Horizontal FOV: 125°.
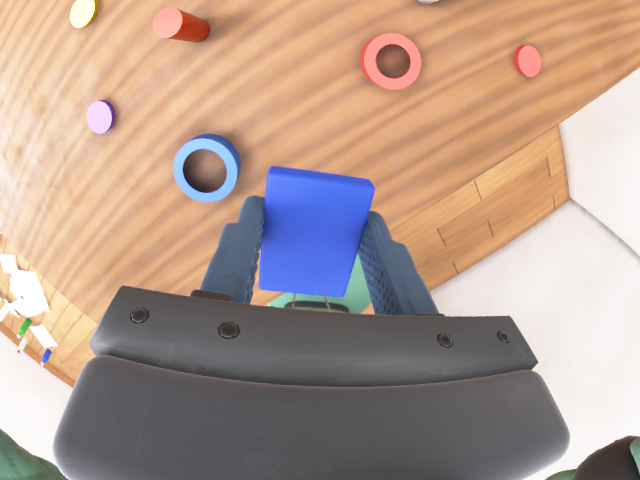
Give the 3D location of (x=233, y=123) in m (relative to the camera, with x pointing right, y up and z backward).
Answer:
(-0.083, 0.112, -0.258)

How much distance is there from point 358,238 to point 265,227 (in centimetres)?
4.6

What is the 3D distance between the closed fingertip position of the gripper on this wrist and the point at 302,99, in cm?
15.5

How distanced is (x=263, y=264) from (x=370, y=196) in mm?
65

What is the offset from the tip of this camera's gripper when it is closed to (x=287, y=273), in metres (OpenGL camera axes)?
(-0.014, -0.028, -0.003)

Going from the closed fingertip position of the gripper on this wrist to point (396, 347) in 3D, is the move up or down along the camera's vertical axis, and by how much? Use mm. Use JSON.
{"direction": "down", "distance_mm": 34}

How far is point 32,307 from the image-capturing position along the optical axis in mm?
1426

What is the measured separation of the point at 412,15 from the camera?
0.21 m

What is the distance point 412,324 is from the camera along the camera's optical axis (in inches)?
2.68

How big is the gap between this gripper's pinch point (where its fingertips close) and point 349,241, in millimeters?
22

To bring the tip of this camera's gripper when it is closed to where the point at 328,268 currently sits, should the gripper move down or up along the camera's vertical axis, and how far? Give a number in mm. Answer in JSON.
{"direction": "down", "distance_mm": 25}

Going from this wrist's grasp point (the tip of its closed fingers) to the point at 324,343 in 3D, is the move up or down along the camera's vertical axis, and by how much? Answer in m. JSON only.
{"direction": "down", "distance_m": 0.032}

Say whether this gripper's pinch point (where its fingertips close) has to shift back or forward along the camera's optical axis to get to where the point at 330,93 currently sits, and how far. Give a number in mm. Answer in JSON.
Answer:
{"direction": "forward", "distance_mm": 96}

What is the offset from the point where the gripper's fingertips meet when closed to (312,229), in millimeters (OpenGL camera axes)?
(0, -5, 11)

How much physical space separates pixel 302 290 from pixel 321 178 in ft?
0.22

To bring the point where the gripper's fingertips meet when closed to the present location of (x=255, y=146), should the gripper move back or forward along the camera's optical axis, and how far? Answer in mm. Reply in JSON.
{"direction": "forward", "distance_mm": 121}

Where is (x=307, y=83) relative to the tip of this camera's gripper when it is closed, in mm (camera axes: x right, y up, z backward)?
(-8, 132, -90)

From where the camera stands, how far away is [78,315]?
153.5 centimetres

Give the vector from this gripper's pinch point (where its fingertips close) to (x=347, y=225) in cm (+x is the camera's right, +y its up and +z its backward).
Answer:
(1.7, -0.3, 1.1)

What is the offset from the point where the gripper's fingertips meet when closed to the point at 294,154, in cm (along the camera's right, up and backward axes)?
(-2.1, 7.4, -12.8)
